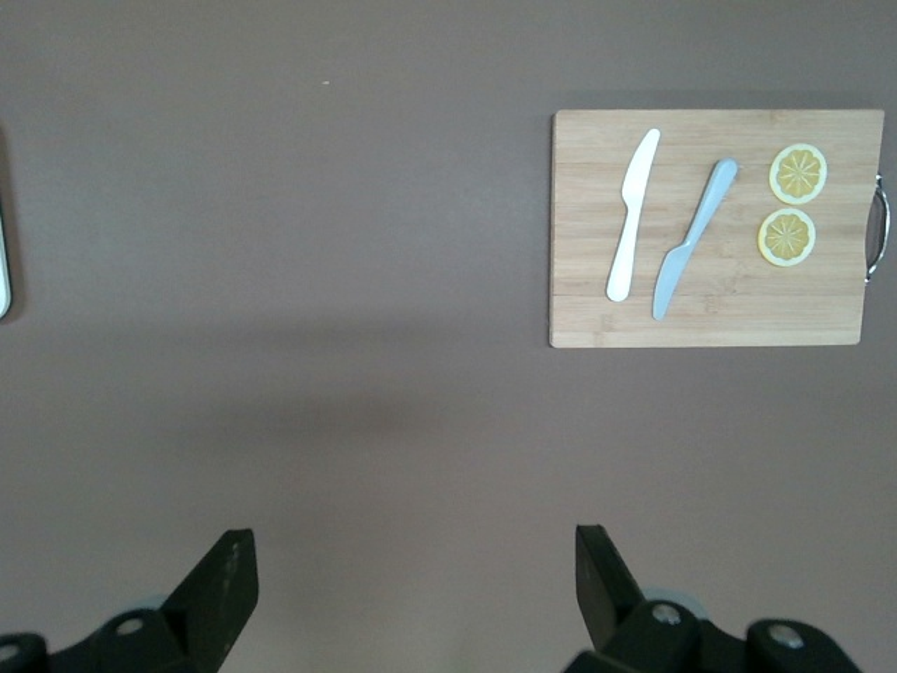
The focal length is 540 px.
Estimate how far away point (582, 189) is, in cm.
54.3
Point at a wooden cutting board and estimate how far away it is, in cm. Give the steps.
Position in the image: (733, 300)
Edges: (552, 228), (865, 228)
Span in pixels = 865 - 552 = 313 px
True span: about 32.1 cm
Distance from the camera = focal length * true span / span in pixels = 540 * 32.1 / 313 = 55.4 cm
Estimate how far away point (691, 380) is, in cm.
58.7
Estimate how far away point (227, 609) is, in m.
0.13
